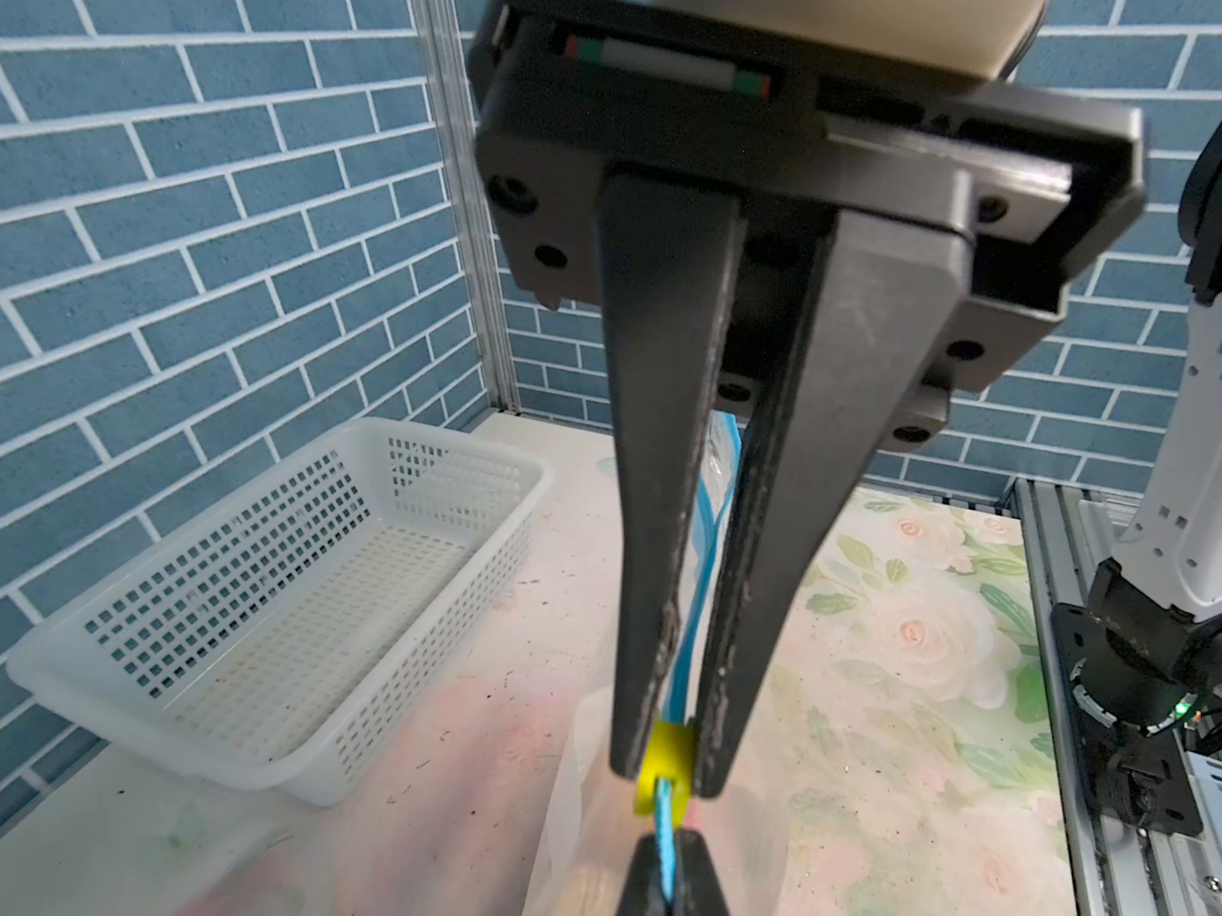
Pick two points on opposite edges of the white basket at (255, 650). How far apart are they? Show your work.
True size ≈ 35.6 cm
Edge pixels: (150, 759), (417, 424)
Apparent size = sqrt((417 - 150)^2 + (759 - 424)^2) = 428 px
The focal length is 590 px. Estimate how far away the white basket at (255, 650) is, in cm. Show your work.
Distance from the camera = focal length * true size / apparent size = 590 * 35.6 / 428 = 49.1 cm
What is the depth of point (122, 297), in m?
0.448
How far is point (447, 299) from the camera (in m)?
0.779
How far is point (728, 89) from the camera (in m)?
0.074
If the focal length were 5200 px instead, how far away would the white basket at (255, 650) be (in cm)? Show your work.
Distance from the camera = focal length * true size / apparent size = 5200 * 35.6 / 428 = 432.5 cm
